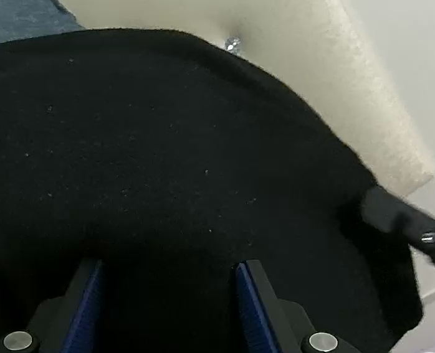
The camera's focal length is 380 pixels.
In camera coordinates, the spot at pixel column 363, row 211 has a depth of 19 centimetres.
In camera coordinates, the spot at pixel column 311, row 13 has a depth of 37 centimetres.
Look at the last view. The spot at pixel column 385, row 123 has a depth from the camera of 38 centimetres.
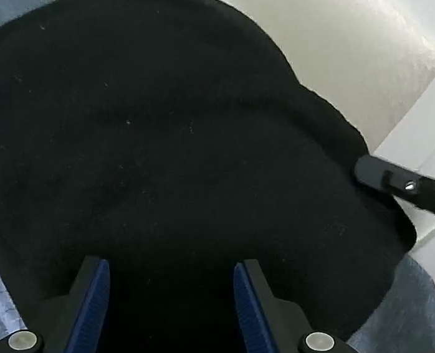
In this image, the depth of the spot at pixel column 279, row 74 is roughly 24 centimetres.
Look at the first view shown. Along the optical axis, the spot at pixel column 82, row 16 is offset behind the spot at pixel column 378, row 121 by 14 centimetres.
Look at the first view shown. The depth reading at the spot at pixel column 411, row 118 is 38 centimetres.
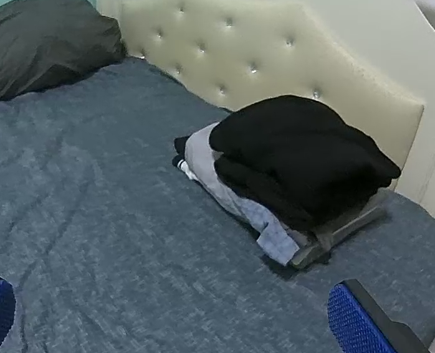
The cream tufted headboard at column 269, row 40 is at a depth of 94 centimetres.
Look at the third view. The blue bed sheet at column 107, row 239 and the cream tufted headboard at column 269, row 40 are 64 centimetres apart.
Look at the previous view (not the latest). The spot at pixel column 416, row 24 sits 35 centimetres from the camera.
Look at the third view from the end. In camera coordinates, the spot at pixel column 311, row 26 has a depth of 38 centimetres.
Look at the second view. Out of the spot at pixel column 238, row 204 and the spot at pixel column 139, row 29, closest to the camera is the spot at pixel column 238, row 204.
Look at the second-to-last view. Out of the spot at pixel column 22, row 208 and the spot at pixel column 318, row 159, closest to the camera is the spot at pixel column 22, row 208.
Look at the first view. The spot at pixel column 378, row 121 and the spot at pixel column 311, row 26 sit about 12 centimetres from each other.
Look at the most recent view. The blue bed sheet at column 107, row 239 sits 67 centimetres from the camera.
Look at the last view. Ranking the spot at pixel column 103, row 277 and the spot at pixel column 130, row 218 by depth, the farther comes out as the spot at pixel column 130, row 218.
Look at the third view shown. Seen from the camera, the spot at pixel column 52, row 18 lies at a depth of 110 centimetres.
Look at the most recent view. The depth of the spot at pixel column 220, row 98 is 114 centimetres.
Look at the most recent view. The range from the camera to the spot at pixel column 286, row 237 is 59 centimetres.
